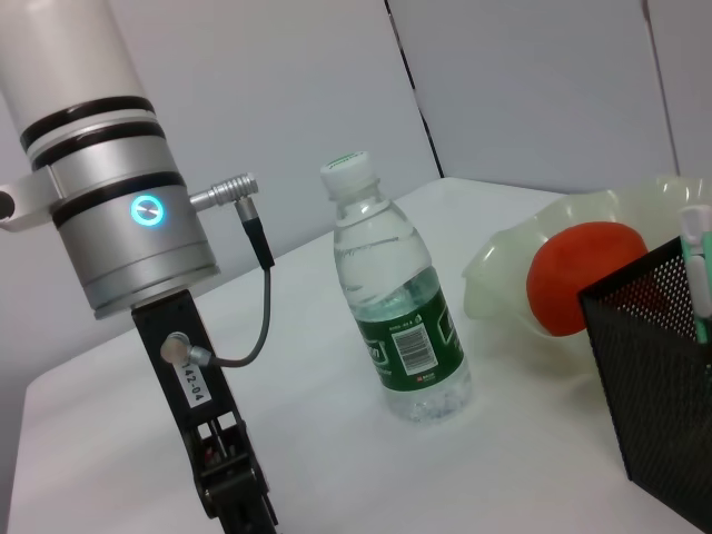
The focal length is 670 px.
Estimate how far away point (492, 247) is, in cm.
53.2
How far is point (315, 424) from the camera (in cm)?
49.0
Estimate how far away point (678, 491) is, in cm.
30.0
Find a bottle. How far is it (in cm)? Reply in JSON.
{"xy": [399, 333], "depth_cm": 41.1}
